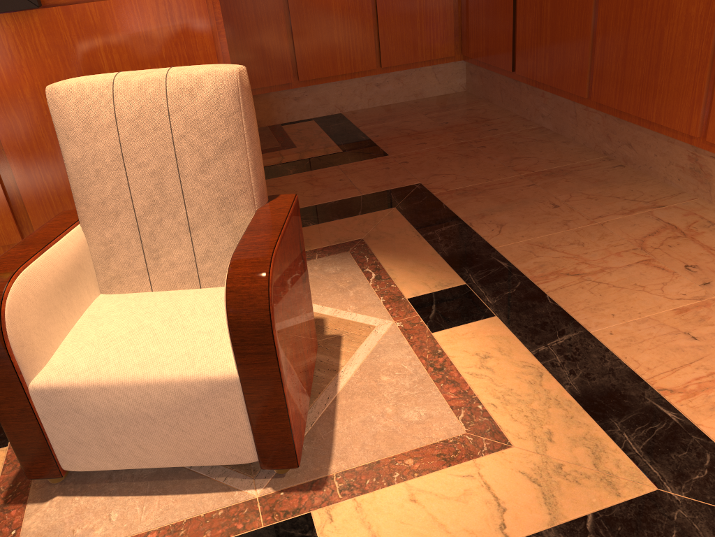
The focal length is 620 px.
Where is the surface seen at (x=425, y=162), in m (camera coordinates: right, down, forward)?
(0.39, -0.47, 3.58)

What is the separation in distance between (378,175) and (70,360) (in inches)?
87.0

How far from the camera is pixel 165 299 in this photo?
1.73 m

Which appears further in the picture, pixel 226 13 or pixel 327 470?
pixel 226 13

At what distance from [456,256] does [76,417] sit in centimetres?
157

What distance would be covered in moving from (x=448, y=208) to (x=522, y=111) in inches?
60.0

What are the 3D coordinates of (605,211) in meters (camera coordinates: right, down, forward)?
(1.12, -0.15, 2.80)

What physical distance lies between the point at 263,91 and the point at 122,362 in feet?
10.6

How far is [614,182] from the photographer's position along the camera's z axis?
3.08 m

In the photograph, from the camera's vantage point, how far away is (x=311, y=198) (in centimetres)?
327

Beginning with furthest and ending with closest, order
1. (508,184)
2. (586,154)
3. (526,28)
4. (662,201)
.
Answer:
(526,28), (586,154), (508,184), (662,201)

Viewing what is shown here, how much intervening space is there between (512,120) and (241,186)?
2.84 meters

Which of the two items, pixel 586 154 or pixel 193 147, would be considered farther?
pixel 586 154

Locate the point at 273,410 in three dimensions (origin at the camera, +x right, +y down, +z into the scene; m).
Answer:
(-0.20, 0.40, 1.50)

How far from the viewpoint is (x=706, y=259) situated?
236 cm

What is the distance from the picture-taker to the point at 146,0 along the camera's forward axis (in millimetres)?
2009

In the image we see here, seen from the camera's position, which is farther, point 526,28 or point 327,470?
point 526,28

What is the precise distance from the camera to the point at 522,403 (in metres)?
1.78

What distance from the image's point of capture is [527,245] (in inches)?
102

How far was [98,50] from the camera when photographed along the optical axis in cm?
203

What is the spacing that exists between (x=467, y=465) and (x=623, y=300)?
951 millimetres

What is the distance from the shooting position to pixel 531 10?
3.71 m

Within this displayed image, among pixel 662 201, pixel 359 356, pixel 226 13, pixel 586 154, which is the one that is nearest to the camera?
pixel 359 356
